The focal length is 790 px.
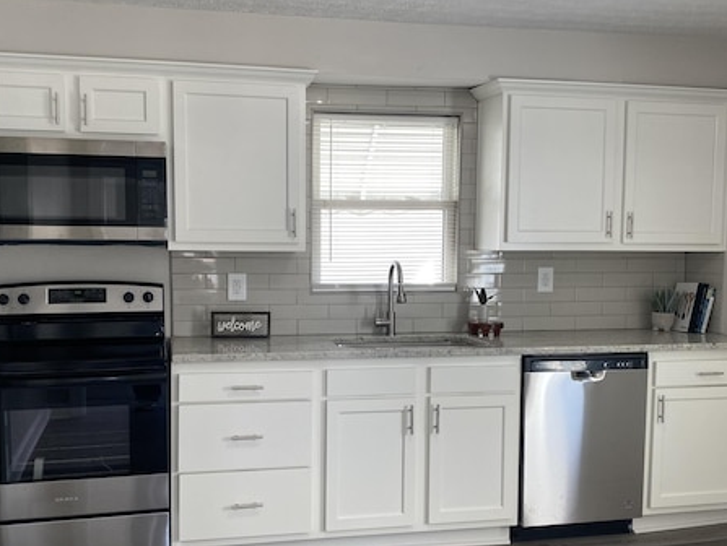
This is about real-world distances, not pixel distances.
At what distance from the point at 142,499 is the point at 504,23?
2.57 m

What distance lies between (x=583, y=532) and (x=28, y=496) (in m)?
2.38

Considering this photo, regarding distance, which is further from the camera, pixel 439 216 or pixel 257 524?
pixel 439 216

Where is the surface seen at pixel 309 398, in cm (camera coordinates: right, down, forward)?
(-22, 52, 321)

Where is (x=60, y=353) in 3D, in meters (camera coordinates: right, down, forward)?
(-1.22, 0.32, 3.13)

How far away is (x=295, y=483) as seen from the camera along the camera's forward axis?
321 cm

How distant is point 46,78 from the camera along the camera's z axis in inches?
125

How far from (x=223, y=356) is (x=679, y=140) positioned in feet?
7.82

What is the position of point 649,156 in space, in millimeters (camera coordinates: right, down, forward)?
(1351, -547, 3790)

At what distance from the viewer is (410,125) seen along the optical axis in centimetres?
392

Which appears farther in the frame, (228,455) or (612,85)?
(612,85)

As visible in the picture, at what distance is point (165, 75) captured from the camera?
330 cm

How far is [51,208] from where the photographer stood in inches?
123

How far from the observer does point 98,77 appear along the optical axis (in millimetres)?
3236

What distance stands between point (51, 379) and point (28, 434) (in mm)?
226

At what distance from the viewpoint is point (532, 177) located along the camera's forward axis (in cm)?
368

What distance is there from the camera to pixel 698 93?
3826 millimetres

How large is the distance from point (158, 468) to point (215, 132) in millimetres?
1401

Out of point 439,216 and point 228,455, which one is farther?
point 439,216

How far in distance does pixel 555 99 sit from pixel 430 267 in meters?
0.98

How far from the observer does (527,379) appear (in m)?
3.41
